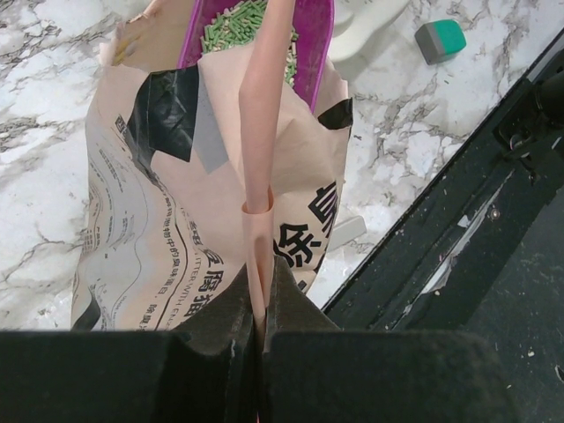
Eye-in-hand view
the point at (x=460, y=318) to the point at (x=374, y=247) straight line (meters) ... 0.124
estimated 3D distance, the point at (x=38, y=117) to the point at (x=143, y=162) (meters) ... 0.236
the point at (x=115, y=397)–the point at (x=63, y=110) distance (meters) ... 0.364
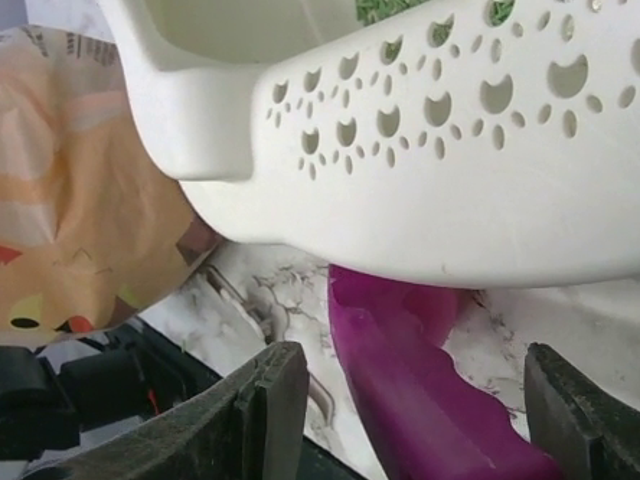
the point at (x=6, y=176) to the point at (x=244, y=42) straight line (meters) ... 0.152
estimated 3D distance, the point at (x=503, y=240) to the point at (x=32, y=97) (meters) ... 0.279
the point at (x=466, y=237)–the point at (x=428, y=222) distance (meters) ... 0.011
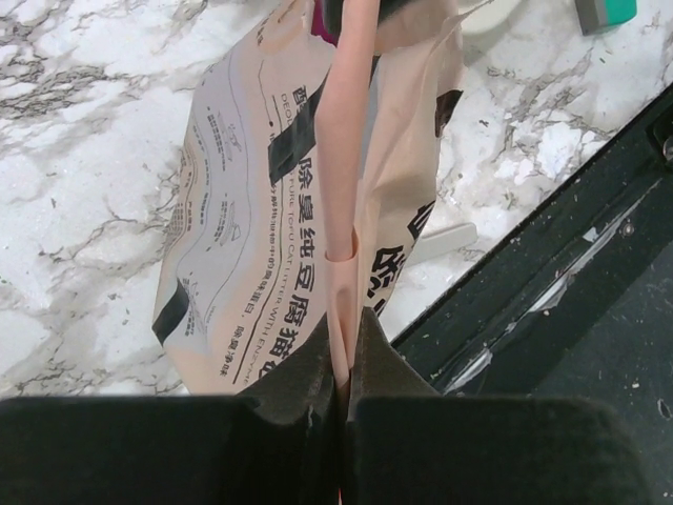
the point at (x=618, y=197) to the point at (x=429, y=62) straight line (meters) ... 0.387
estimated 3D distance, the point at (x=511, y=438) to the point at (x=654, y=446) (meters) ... 0.560
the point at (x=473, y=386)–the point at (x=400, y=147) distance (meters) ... 0.323
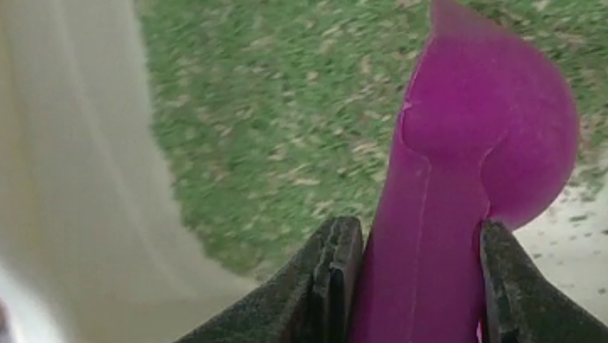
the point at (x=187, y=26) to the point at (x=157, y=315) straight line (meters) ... 0.122
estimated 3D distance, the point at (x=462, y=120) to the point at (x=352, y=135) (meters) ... 0.142
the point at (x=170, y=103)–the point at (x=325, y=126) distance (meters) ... 0.072
